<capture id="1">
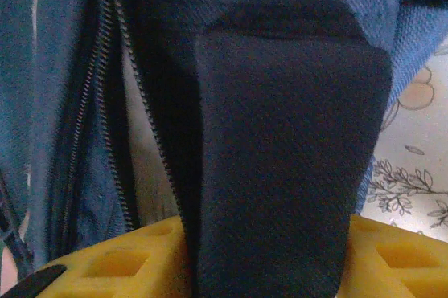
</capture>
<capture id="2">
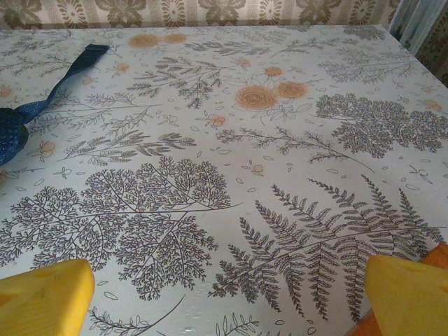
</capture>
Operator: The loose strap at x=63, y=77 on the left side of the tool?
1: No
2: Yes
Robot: 2
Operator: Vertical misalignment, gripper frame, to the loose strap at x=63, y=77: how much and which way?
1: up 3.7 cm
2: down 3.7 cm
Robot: 1
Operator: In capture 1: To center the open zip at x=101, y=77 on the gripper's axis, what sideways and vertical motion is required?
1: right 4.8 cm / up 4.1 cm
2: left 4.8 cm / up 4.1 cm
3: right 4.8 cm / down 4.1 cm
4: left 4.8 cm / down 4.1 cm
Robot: 2
